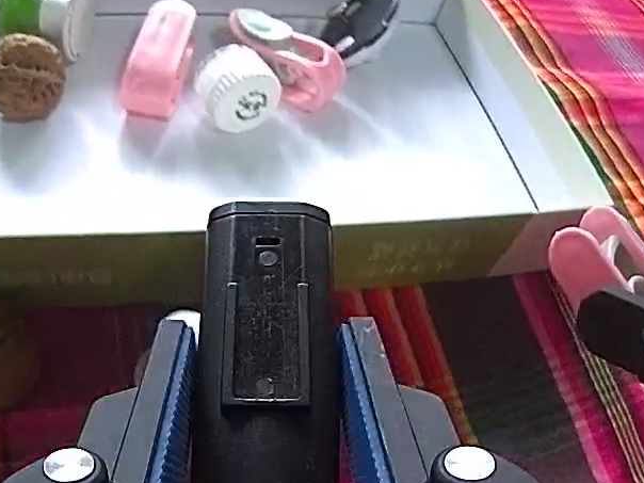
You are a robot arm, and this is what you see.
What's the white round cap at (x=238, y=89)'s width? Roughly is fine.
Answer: 3 centimetres.
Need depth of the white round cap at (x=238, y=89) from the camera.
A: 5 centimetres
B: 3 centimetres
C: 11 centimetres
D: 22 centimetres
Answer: D
